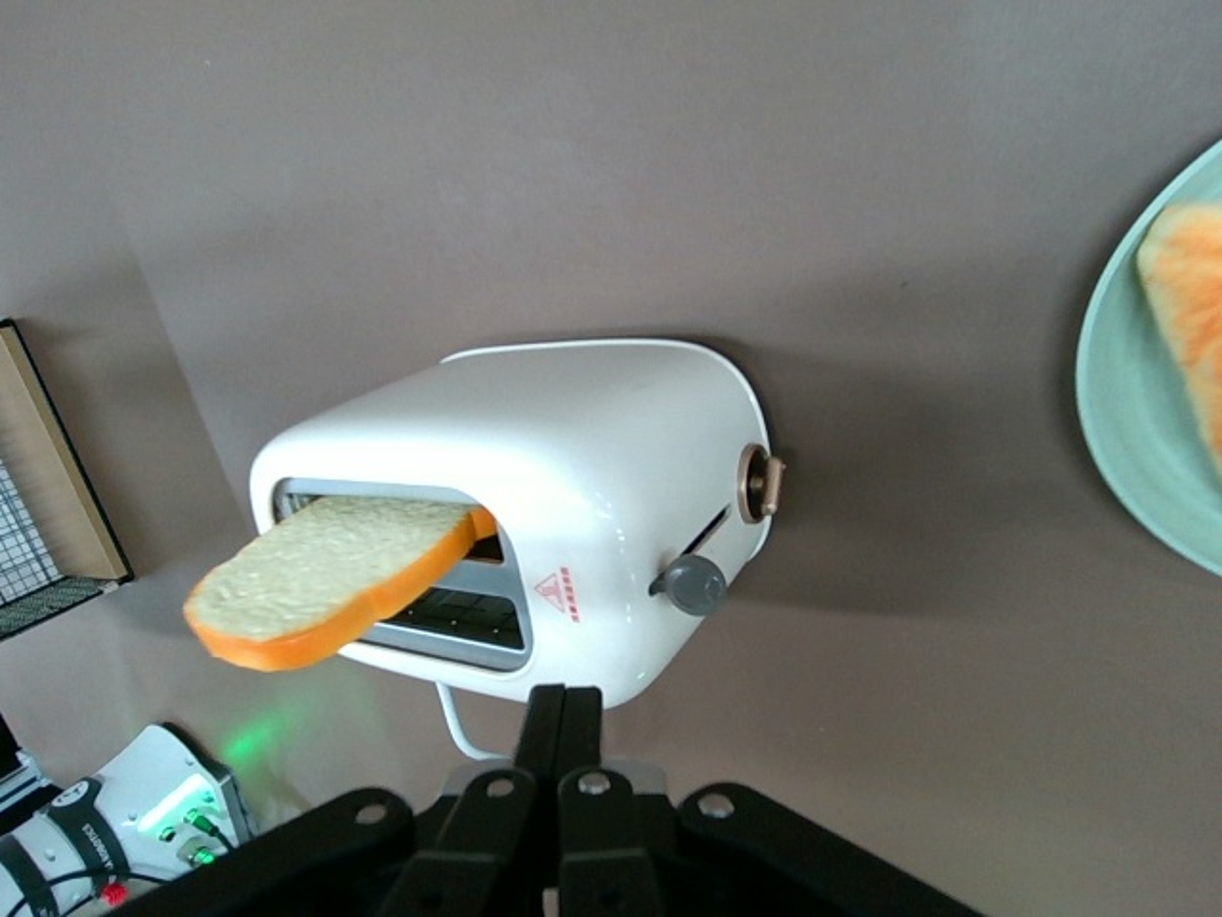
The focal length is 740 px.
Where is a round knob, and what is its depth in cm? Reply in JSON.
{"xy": [758, 486], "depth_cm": 35.8}
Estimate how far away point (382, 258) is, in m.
0.481
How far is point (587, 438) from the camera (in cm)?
28.0
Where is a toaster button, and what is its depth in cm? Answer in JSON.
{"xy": [690, 583], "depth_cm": 27.4}
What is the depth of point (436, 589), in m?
0.372
